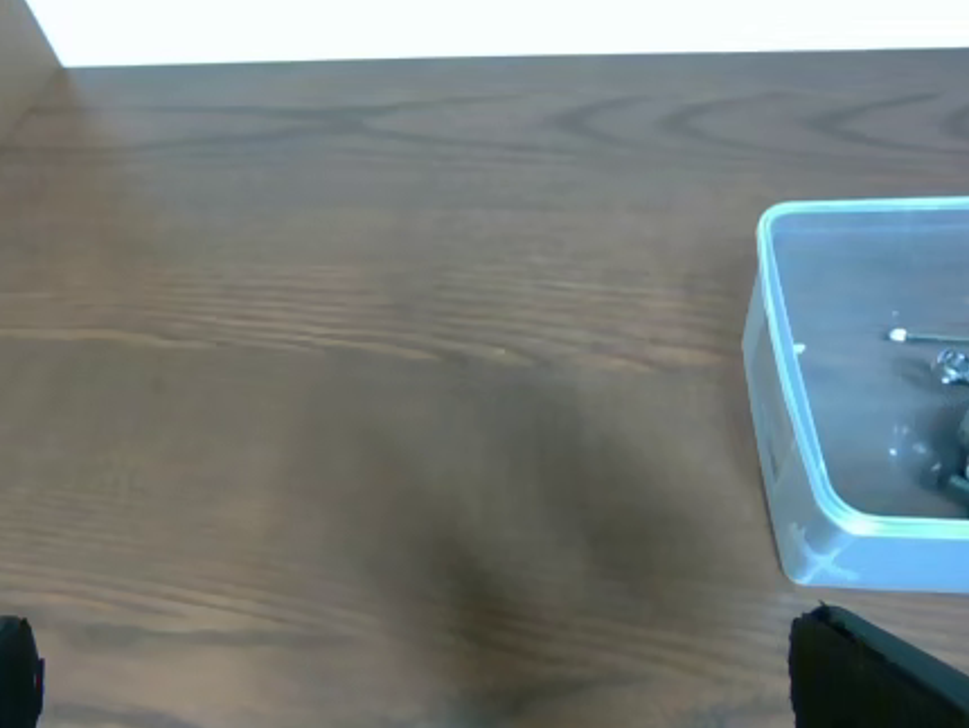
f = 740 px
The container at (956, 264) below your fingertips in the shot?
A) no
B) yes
A
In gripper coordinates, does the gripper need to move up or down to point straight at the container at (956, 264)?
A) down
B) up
A
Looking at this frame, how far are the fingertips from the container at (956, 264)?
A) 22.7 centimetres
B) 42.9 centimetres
B
